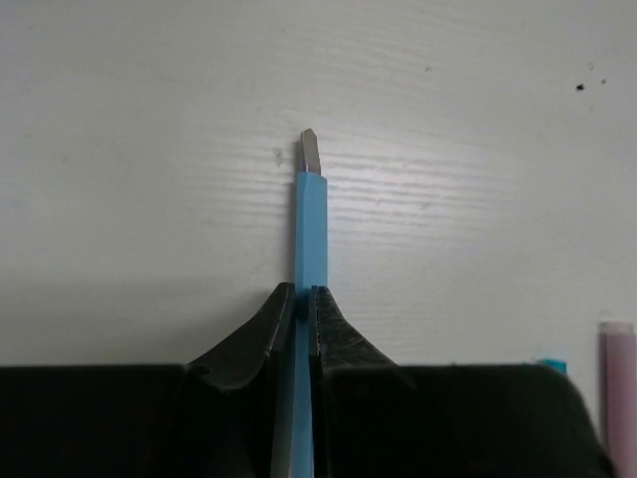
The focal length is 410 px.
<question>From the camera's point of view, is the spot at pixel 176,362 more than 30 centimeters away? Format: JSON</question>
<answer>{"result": false}</answer>
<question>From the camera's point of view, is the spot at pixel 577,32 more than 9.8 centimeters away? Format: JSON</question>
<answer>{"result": true}</answer>
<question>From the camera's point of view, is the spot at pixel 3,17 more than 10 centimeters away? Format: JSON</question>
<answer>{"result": true}</answer>
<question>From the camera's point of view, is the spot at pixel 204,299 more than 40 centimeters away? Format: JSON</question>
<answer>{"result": false}</answer>
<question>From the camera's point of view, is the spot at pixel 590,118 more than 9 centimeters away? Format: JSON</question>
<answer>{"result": true}</answer>
